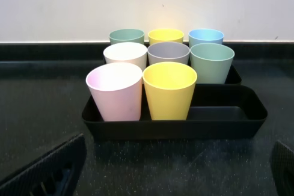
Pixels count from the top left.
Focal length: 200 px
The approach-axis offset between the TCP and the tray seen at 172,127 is 14.4 centimetres.
